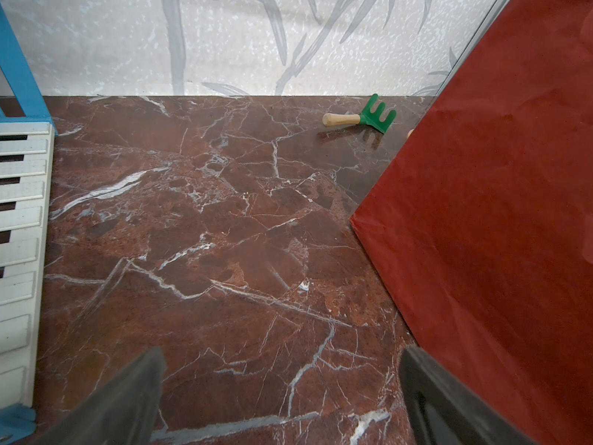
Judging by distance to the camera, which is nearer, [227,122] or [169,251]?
[169,251]

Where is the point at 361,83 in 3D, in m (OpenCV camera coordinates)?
(0.161, -0.329, 0.643)

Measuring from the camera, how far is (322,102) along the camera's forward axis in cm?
53.5

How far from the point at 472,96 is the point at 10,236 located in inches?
14.47

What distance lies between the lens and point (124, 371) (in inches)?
3.00

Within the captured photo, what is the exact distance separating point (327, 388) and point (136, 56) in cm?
47.9

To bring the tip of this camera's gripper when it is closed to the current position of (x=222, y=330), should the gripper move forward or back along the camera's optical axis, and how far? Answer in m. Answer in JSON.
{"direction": "forward", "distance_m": 0.110}

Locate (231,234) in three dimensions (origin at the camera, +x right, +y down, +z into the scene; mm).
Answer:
(-71, 12, 267)

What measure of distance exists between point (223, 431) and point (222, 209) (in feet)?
0.628

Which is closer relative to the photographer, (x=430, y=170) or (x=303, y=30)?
(x=430, y=170)

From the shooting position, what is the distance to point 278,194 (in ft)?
1.068

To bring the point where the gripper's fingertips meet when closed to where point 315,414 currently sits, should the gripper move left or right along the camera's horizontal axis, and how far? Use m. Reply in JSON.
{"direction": "right", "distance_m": 0.020}

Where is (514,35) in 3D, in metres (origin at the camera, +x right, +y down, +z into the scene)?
(0.136, -0.110, 0.166)

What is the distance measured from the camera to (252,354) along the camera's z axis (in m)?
0.201

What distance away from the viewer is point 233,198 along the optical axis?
0.298 meters

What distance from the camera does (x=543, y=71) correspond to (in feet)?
0.514

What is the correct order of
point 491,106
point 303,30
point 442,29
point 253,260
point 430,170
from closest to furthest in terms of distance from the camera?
point 491,106 → point 430,170 → point 253,260 → point 303,30 → point 442,29

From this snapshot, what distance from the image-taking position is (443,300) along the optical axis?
0.229 m

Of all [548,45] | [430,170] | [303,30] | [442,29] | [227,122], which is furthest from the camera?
[442,29]

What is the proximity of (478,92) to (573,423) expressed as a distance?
0.683 feet

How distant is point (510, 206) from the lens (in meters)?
0.179

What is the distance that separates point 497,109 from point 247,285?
0.231 meters

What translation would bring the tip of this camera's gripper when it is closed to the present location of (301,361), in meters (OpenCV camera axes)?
(0.009, 0.059, 0.114)

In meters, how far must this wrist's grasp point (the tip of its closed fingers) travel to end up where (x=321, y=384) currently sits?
0.133

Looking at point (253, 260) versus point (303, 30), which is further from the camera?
point (303, 30)

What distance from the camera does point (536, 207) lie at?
0.548ft

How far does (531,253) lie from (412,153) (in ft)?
0.365
